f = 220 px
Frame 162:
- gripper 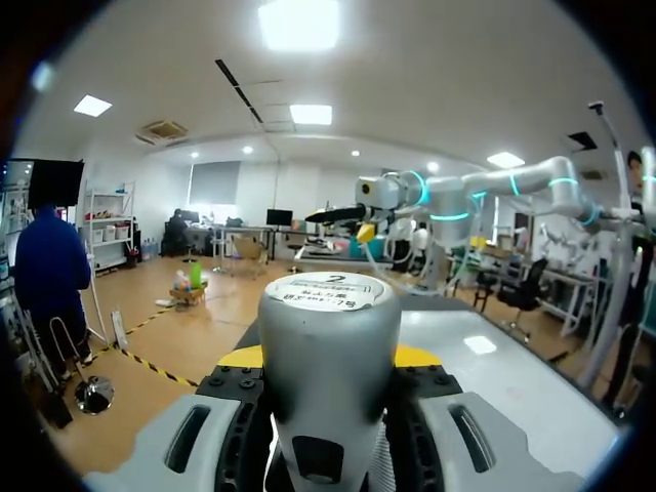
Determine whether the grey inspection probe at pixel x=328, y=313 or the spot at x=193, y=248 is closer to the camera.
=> grey inspection probe at pixel x=328, y=313
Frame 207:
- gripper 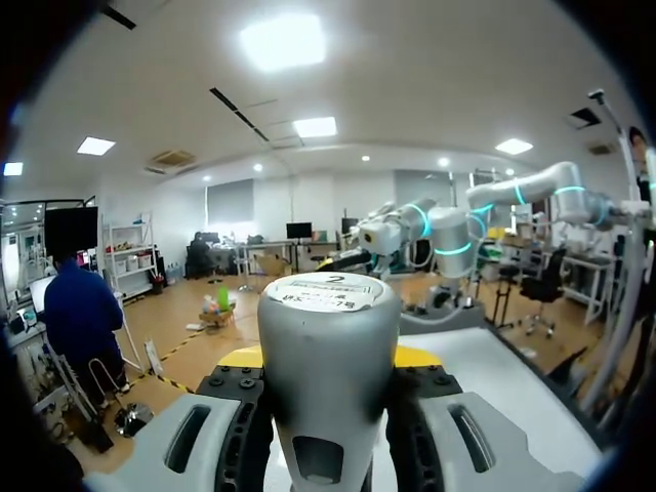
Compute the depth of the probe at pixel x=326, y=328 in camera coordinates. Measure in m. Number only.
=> 0.06
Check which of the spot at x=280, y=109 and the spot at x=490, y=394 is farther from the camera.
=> spot at x=280, y=109
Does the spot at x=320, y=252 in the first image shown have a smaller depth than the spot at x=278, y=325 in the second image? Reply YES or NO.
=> NO
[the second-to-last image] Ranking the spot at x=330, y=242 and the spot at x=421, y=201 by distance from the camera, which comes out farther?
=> spot at x=330, y=242
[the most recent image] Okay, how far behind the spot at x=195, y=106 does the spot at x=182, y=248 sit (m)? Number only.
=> 2.75
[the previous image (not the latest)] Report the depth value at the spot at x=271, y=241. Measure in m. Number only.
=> 4.93
